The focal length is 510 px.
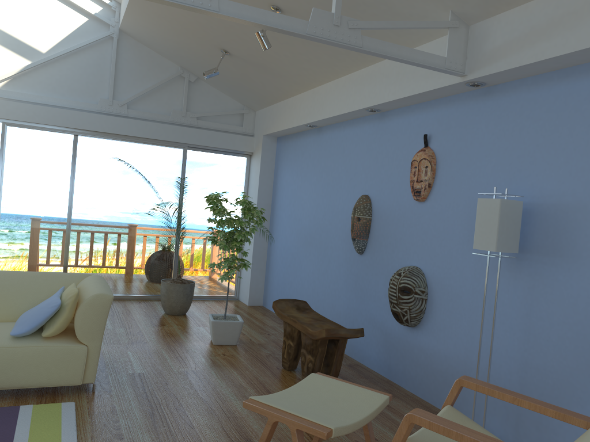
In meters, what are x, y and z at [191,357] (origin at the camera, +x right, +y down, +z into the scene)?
(-0.85, 1.12, 4.20)

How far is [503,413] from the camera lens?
3039 millimetres

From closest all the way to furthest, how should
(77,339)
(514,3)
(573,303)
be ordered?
1. (573,303)
2. (514,3)
3. (77,339)

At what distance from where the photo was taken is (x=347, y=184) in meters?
4.91

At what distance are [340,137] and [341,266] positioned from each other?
1.28m

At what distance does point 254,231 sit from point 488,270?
2323mm

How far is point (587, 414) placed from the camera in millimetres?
2567

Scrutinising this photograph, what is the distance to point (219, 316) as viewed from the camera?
4.82 meters

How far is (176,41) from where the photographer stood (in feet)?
18.6

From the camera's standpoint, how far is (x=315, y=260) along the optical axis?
5394 mm

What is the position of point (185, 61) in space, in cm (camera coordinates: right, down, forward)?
(-132, -193, 616)

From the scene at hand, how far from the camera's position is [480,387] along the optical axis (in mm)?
2218

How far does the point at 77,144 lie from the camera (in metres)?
5.98

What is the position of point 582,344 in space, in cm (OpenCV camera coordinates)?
(148, 63, 262)

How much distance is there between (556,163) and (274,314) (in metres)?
4.03

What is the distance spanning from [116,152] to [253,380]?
11.9 ft

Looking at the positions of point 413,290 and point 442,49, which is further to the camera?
point 413,290

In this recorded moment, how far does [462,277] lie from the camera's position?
3.42 metres

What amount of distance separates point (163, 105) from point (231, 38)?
1771mm

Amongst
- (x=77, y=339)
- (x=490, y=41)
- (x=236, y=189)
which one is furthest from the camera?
(x=236, y=189)

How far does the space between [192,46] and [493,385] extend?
4.72 m

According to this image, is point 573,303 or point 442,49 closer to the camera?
point 573,303

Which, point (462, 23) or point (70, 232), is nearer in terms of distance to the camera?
point (462, 23)
